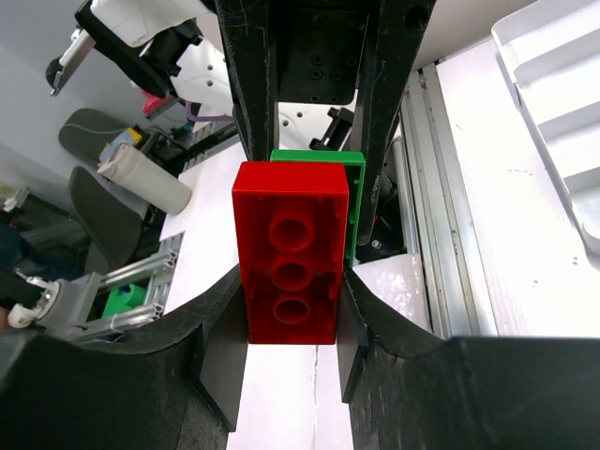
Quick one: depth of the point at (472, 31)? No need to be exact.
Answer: The distance from the camera to the point at (472, 31) is 62 centimetres.
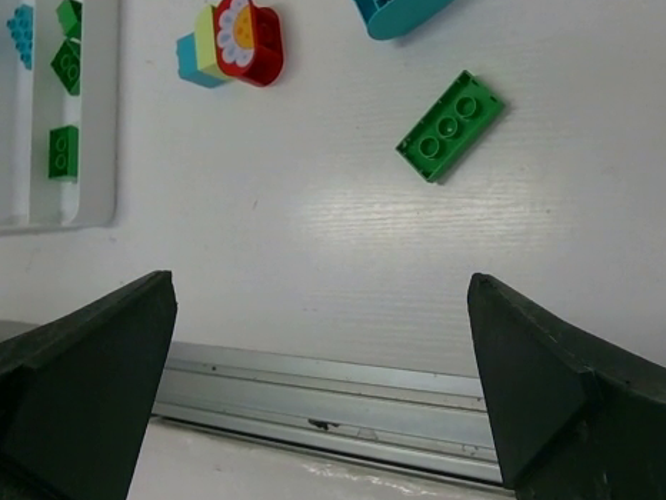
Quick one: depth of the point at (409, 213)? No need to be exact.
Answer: The distance from the camera to the point at (409, 213) is 36 centimetres.
